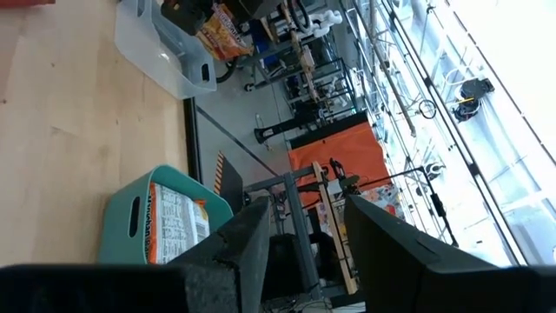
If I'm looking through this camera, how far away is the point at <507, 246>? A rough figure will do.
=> It's about 3.2 m away.
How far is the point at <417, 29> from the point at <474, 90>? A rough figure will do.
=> About 1.5 m.
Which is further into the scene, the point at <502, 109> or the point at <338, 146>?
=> The point at <338, 146> is farther.
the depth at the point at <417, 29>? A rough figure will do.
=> I'd say 4.5 m.
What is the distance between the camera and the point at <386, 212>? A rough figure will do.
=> I'd say 0.1 m.
